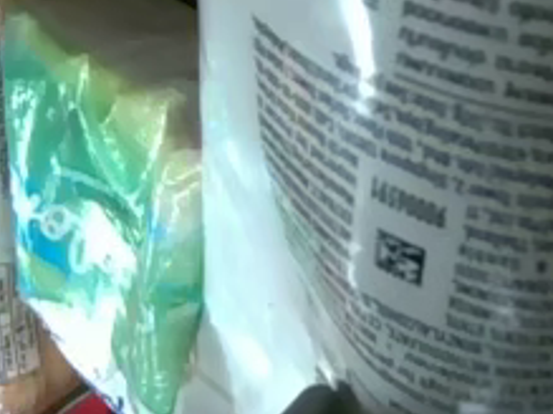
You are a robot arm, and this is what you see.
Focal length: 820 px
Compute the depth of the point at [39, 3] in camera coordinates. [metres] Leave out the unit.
0.135
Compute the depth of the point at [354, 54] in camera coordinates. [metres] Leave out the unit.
0.066
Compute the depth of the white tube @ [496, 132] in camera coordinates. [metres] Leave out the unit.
0.061
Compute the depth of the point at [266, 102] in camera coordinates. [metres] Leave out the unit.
0.080
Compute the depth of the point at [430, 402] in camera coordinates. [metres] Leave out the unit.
0.079
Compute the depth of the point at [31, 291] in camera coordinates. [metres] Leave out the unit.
0.163
